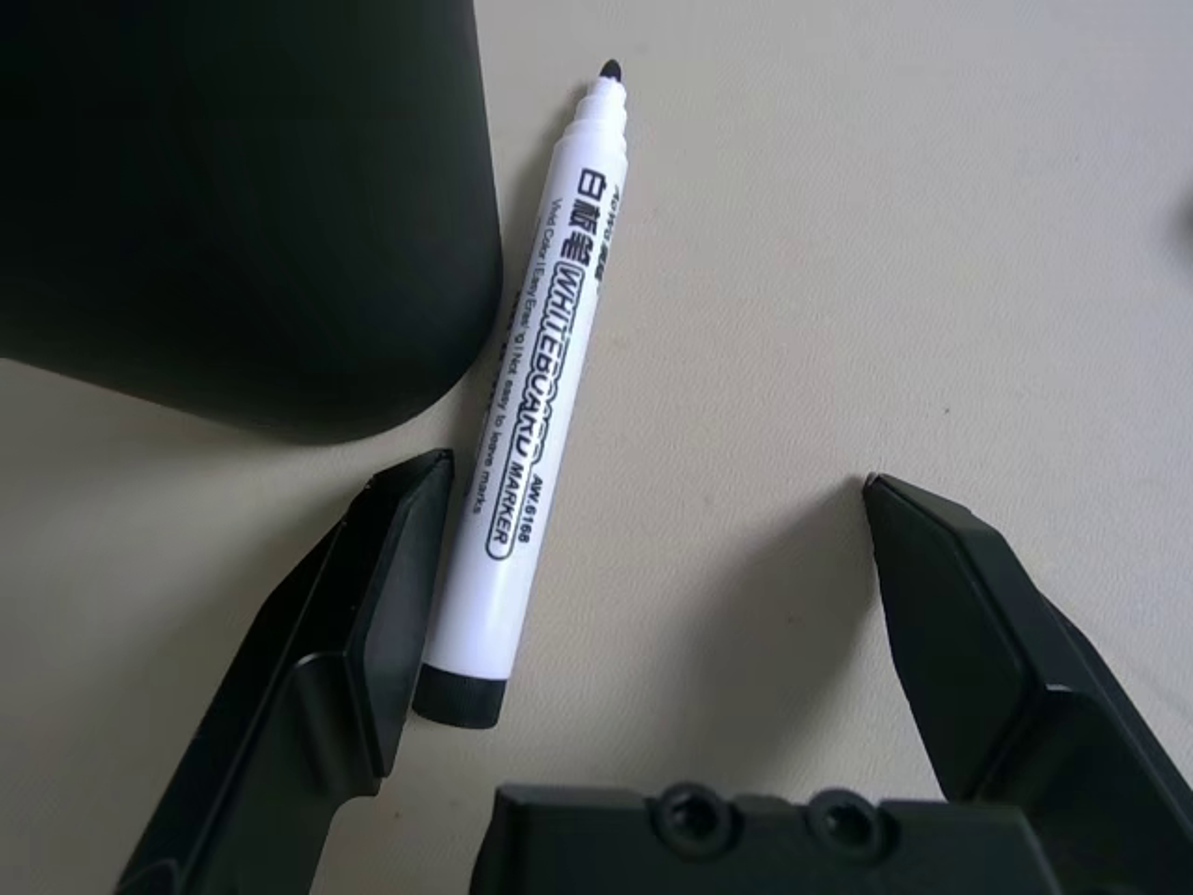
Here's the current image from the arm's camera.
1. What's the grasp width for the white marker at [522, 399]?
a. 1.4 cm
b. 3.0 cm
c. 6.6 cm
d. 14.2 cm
a
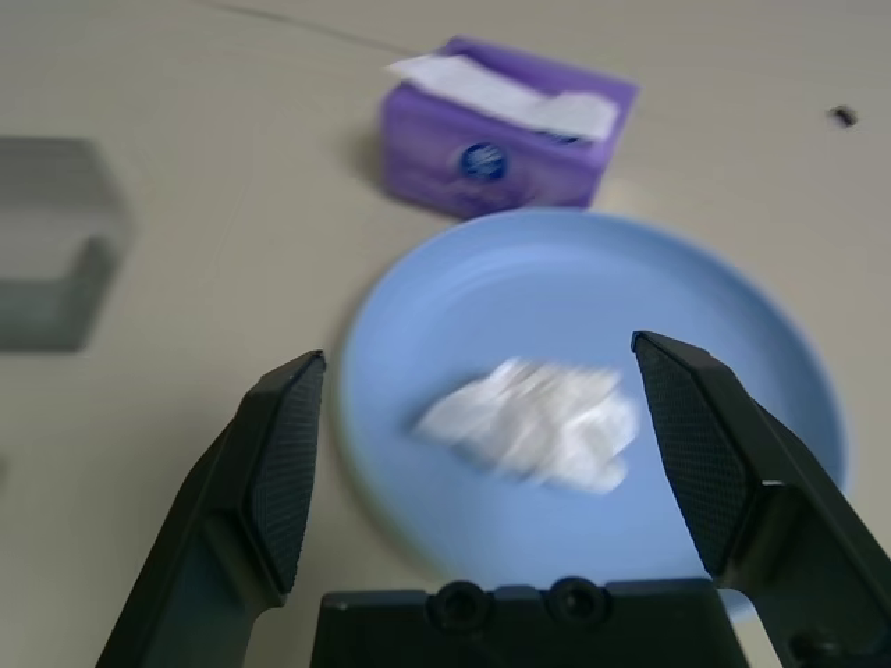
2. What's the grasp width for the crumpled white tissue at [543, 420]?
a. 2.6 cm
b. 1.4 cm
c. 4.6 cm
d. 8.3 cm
c
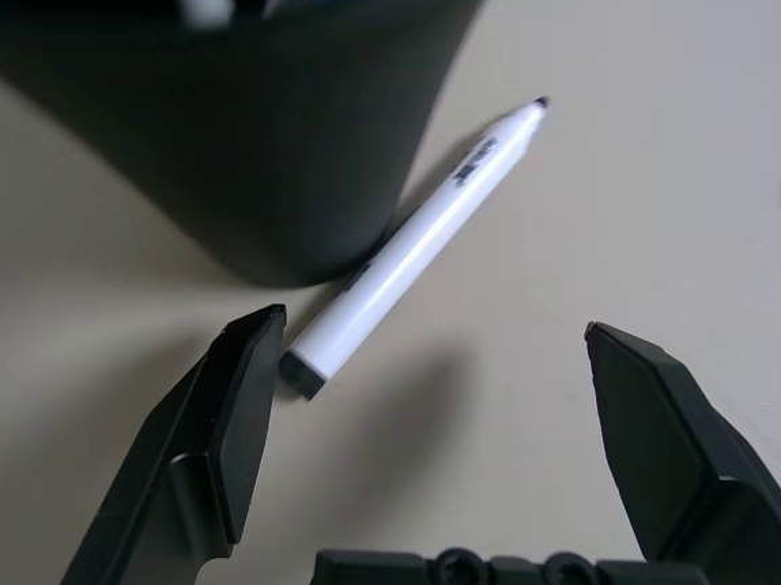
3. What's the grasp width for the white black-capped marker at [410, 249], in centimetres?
1.4 cm
